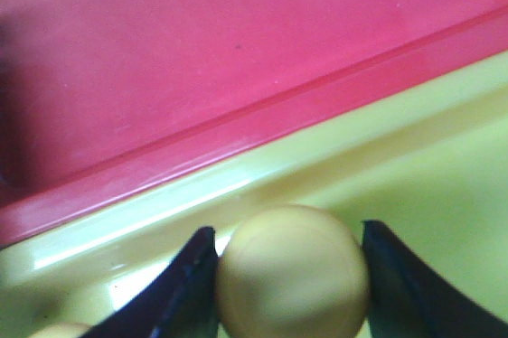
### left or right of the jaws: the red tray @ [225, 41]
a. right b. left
b.

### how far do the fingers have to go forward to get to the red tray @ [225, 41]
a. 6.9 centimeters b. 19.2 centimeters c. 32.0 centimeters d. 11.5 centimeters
d.

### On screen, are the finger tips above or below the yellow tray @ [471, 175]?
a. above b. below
b.

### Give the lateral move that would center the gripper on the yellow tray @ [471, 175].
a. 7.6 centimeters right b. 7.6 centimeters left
a.

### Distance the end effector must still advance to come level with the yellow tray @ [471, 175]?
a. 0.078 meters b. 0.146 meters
a.

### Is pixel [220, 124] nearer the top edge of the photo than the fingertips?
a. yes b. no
a.

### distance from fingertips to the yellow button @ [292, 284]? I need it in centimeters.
1.8 centimeters

